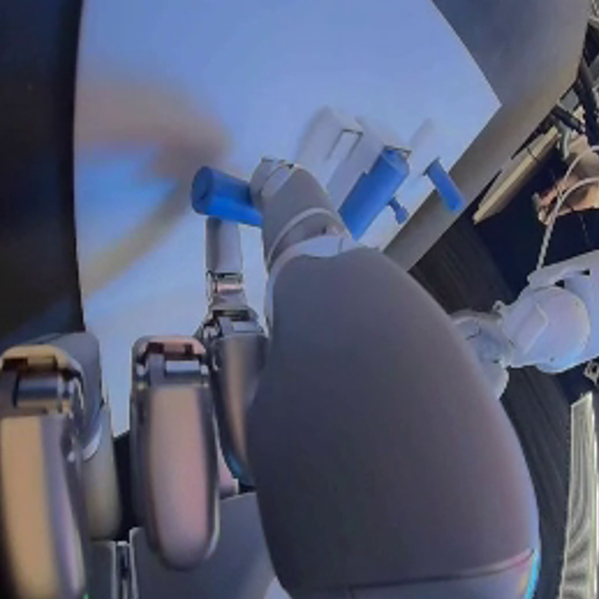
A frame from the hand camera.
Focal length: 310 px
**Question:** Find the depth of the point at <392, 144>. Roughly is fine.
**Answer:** Relative to the camera, the point at <392, 144> sits at a depth of 0.17 metres.

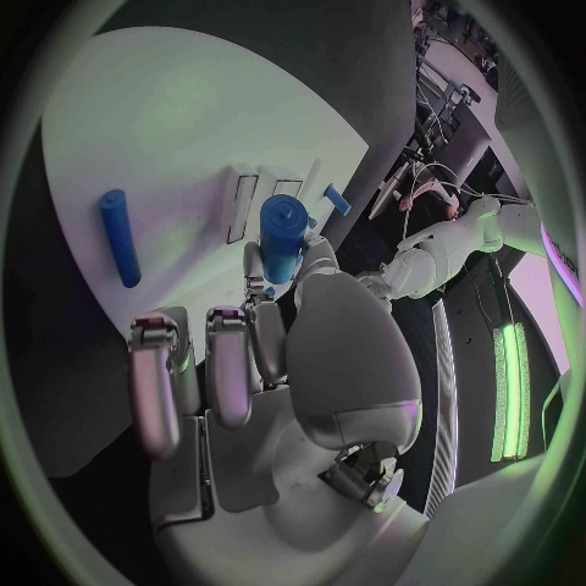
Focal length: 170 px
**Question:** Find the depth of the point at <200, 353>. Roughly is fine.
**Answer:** Relative to the camera, the point at <200, 353> sits at a depth of 0.28 metres.

